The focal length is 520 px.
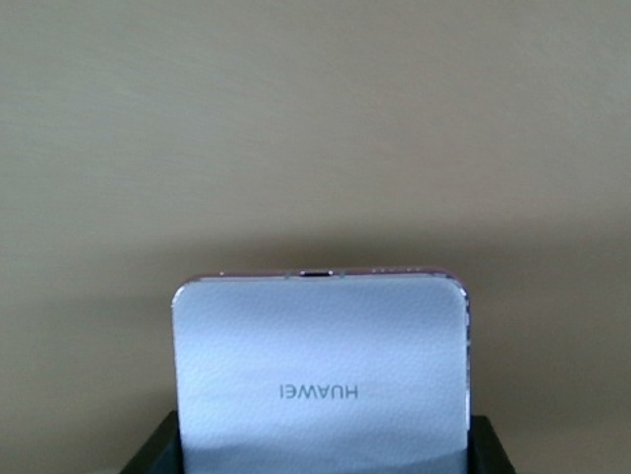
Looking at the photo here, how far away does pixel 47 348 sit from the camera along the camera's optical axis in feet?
0.727

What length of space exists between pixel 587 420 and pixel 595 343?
41 millimetres

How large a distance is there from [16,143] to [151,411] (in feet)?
0.398

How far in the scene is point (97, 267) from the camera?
0.220 metres

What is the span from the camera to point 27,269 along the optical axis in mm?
217

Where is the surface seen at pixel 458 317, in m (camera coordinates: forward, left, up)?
(0.124, -0.035, -0.020)

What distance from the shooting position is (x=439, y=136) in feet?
0.751

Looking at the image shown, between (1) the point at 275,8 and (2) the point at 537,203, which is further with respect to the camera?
(2) the point at 537,203

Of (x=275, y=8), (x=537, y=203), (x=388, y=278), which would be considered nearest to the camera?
(x=388, y=278)

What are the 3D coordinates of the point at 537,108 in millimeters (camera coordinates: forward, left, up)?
(231, -103, 60)

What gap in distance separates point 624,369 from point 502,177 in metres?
0.116

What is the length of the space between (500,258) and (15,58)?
8.57 inches

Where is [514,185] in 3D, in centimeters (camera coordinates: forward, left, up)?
(23.5, -9.3, 2.4)

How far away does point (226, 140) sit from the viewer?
0.721ft

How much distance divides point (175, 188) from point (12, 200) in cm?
6.1

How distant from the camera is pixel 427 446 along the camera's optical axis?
0.126 m

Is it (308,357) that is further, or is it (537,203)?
(537,203)

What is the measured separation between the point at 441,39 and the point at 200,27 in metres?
0.102

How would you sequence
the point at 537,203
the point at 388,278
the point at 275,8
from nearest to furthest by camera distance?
the point at 388,278 → the point at 275,8 → the point at 537,203

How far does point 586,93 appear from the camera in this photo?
0.228 meters

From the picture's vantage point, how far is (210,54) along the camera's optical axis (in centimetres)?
21.5

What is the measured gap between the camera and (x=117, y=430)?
0.228 meters

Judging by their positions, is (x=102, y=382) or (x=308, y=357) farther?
(x=102, y=382)
